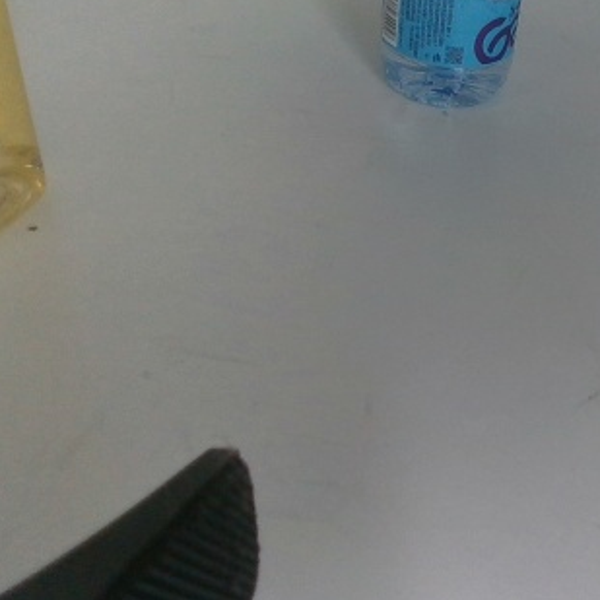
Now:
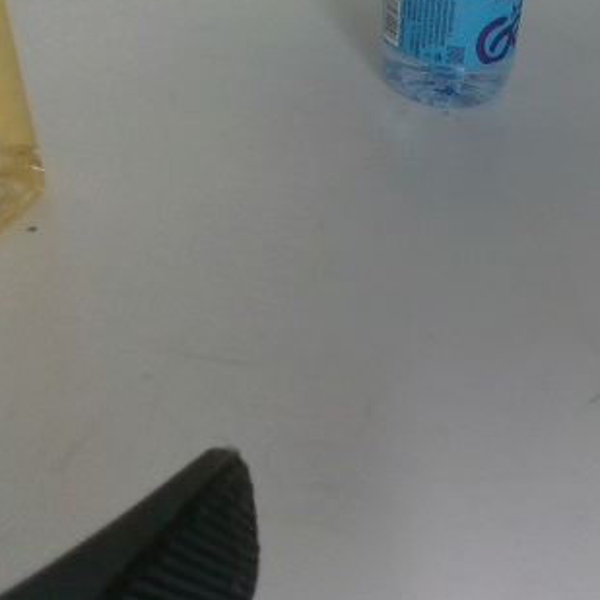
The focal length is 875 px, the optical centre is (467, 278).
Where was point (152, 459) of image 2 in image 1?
[152, 457]
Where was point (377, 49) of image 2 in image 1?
[376, 49]
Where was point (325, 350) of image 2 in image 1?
[324, 349]
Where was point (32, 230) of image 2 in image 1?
[32, 229]
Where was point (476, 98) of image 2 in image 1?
[475, 97]
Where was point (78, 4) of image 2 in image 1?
[78, 5]
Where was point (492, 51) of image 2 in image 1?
[490, 51]
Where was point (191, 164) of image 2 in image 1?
[191, 163]
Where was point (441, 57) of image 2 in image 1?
[440, 57]
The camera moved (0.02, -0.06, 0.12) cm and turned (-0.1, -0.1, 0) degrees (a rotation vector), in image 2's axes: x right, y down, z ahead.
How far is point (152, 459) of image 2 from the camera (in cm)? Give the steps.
In image 1: (152, 457)
Lens distortion: small
Corrected for the turn = (152, 457) rotated by (0.1, 0.1, 0) degrees = (154, 455)
Disparity in y = 455 - 459 = -4 px, too small to triangulate
Depth by eye ≈ 25.5 cm
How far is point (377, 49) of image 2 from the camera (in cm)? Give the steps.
In image 1: (376, 49)
Lens distortion: small
Corrected for the turn = (376, 49) rotated by (0.1, 0.1, 0) degrees = (378, 47)
Disparity in y = 47 - 49 = -2 px, too small to triangulate
Depth by eye ≈ 47.6 cm
